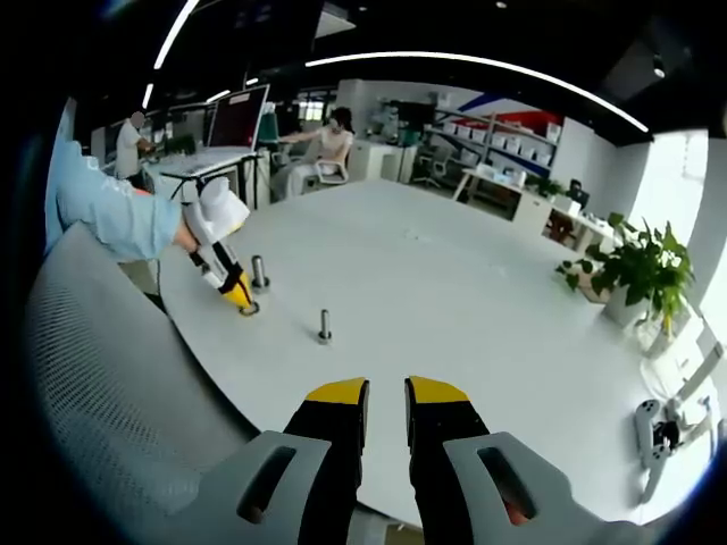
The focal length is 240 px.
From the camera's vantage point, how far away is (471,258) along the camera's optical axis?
63.0 cm

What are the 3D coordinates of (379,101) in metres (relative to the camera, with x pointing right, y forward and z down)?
(0.005, 4.973, -4.282)

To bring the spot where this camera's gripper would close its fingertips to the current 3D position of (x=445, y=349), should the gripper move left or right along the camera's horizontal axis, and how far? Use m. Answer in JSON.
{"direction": "right", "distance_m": 0.091}

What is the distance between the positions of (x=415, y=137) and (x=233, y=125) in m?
3.762

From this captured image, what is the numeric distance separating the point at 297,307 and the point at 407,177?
4496mm

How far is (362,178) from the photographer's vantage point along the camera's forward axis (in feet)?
11.735

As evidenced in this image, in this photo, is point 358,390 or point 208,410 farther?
point 208,410

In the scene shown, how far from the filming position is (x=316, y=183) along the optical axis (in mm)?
2288

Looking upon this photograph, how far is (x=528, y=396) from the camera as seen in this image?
11.02 inches

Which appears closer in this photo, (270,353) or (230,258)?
(270,353)

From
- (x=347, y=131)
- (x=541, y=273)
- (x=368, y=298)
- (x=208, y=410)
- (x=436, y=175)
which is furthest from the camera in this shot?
(x=436, y=175)

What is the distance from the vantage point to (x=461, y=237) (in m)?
0.744

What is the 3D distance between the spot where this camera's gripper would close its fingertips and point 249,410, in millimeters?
218

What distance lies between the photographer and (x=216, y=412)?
0.669 feet

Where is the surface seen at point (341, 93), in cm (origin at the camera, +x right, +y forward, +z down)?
(-99.7, 493.9, -461.3)

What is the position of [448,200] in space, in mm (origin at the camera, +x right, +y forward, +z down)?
(340, 1130, -354)

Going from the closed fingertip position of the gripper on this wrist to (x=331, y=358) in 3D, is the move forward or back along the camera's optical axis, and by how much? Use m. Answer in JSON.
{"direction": "forward", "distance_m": 0.182}

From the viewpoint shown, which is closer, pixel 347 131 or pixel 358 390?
pixel 358 390

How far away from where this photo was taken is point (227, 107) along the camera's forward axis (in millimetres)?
633

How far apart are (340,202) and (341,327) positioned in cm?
59.8

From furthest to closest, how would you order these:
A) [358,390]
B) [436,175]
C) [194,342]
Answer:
[436,175] → [194,342] → [358,390]

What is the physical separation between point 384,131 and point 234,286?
5.054 m

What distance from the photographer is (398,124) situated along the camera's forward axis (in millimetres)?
3964

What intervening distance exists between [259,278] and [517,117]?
5832mm

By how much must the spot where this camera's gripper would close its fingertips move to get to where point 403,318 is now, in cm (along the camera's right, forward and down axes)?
(2.9, 27.1, 2.4)

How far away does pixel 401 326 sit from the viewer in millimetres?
382

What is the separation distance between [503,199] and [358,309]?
183.83 inches
